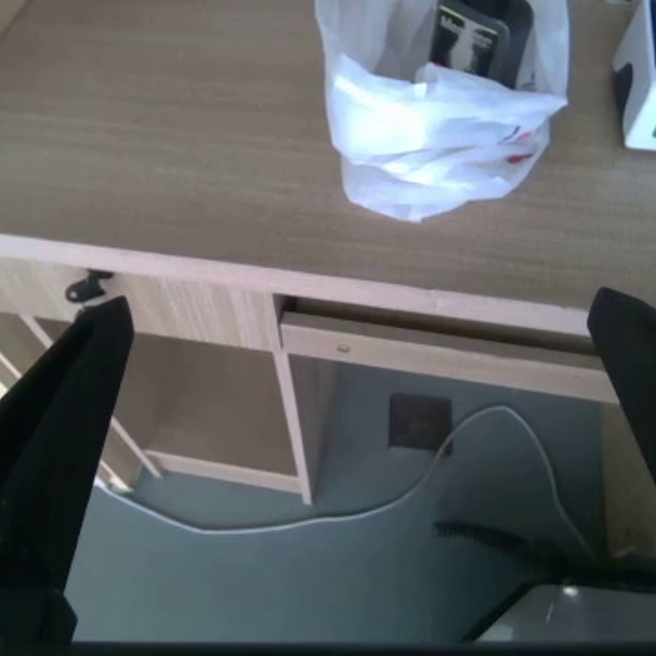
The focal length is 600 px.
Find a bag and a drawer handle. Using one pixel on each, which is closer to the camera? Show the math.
Bag: pixel (438, 133), depth ~ 36.0 cm
Drawer handle: pixel (77, 294), depth ~ 43.9 cm
Depths: 36.0 < 43.9
Closer to the camera: bag
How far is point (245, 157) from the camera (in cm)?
44.1
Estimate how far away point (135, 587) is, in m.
0.89
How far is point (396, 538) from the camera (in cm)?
91.0
